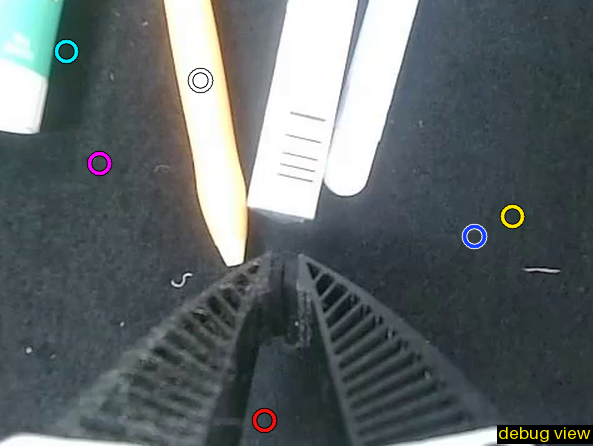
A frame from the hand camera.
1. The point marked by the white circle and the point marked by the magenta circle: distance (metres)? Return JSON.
{"value_m": 0.03}
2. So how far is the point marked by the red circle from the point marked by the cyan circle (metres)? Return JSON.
{"value_m": 0.10}
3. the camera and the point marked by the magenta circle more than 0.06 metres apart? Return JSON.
{"value": true}
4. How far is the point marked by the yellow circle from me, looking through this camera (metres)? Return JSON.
{"value_m": 0.14}
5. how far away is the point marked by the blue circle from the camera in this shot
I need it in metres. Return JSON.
{"value_m": 0.14}
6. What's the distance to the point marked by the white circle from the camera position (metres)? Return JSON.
{"value_m": 0.13}
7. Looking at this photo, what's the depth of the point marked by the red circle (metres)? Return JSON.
{"value_m": 0.14}
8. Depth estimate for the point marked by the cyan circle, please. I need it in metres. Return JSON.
{"value_m": 0.14}
